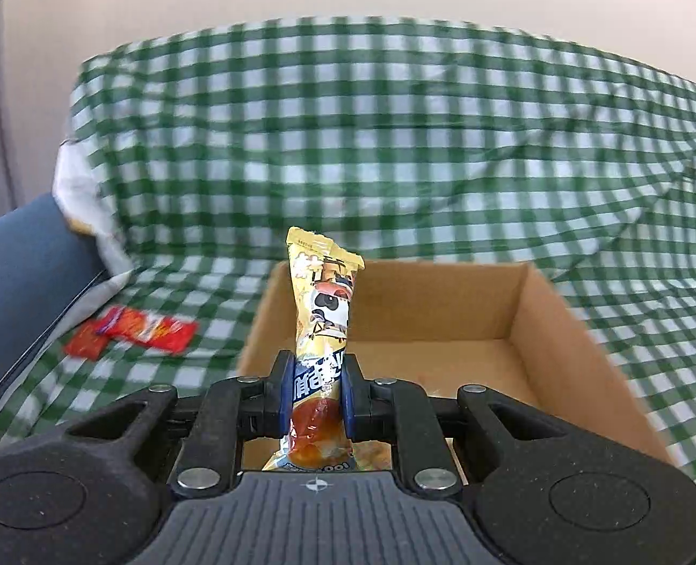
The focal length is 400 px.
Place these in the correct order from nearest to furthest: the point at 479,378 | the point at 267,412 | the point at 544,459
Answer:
the point at 544,459 → the point at 267,412 → the point at 479,378

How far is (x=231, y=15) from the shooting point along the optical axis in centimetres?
66.0

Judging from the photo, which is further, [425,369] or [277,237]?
[277,237]

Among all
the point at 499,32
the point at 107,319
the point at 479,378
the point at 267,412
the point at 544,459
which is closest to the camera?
the point at 544,459

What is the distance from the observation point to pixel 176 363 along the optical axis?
45.8cm

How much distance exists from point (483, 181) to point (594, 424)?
1.574 feet

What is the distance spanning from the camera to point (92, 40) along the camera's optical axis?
667mm

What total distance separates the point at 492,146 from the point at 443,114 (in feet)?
0.338

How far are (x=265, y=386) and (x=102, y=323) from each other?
1.646 feet

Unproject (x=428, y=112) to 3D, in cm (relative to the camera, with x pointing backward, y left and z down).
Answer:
(-62.9, -14.0, -28.5)

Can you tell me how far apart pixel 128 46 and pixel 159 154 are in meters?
0.262

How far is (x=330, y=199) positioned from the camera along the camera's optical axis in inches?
25.15

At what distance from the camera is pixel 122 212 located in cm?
60.3

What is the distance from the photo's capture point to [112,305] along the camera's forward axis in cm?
53.4

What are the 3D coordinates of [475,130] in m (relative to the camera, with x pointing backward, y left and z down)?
(-0.636, -0.223, -0.259)

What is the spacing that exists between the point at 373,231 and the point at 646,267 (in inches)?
21.90

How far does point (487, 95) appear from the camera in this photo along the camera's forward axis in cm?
62.6

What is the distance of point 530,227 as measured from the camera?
63.0 centimetres

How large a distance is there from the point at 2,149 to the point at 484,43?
3.838ft

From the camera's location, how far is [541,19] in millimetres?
645

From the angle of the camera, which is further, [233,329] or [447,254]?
[447,254]

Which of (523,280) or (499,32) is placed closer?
(523,280)

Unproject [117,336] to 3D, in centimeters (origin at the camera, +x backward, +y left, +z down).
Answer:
(-47.8, 30.9, 7.6)
